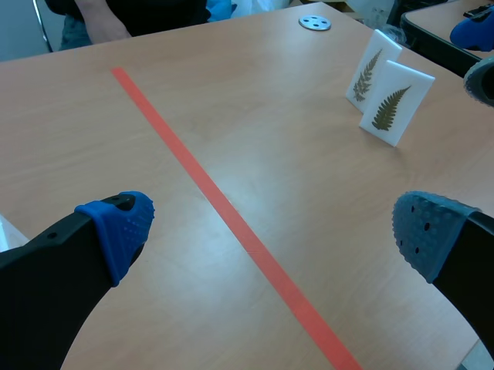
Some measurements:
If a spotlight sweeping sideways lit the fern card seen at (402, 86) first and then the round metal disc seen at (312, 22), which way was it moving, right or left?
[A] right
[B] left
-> B
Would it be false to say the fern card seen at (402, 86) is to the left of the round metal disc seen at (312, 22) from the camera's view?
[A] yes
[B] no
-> A
